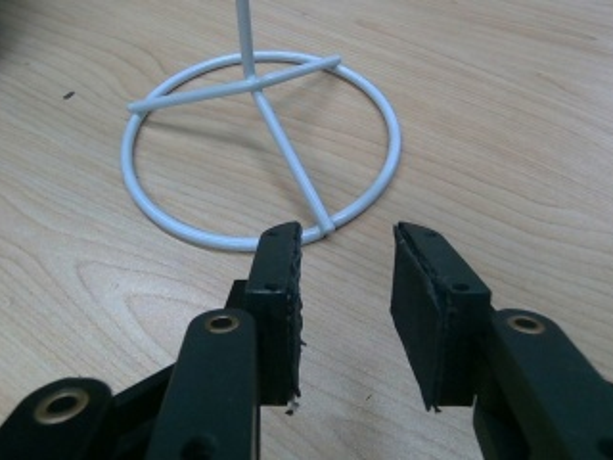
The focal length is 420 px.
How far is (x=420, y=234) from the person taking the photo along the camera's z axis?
0.310 ft

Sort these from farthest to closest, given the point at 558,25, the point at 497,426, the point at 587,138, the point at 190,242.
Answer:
the point at 558,25, the point at 587,138, the point at 190,242, the point at 497,426

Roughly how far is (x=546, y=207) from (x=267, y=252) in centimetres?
15.0

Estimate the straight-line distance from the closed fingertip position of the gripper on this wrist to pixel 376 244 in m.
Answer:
0.064

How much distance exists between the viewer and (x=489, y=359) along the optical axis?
0.068 metres

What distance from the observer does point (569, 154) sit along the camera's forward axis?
20.2 centimetres

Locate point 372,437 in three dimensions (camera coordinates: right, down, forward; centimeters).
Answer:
(2.1, 6.7, 13.3)

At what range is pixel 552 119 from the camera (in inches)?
8.52

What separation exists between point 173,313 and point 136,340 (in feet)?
0.051

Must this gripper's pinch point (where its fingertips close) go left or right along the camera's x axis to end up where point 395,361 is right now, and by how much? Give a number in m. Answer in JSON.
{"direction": "right", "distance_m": 0.021}

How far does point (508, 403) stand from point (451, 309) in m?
0.017

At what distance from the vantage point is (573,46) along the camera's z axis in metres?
0.255

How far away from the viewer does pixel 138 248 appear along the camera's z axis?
17.4 centimetres

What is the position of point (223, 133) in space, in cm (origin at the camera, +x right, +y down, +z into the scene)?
(-4.2, -4.9, 21.3)

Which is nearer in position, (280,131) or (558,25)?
(280,131)

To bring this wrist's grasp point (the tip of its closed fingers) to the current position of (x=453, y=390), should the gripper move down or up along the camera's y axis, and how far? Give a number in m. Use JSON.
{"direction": "down", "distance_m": 0.023}

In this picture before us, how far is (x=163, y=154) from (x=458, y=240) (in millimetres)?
143

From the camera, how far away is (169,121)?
21.8cm

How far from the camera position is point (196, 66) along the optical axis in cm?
23.7

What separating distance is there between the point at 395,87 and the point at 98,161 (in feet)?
0.527

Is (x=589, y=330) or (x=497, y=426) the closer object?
(x=497, y=426)

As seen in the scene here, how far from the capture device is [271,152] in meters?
0.204

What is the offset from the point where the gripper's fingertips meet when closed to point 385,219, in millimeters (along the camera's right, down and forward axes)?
(24, -11, 69)

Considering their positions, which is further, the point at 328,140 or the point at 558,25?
the point at 558,25

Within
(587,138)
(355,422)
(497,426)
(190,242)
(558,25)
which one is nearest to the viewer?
(497,426)

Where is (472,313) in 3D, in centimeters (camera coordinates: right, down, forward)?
(2.9, 1.4, 7.2)

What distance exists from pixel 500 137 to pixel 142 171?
17.8 centimetres
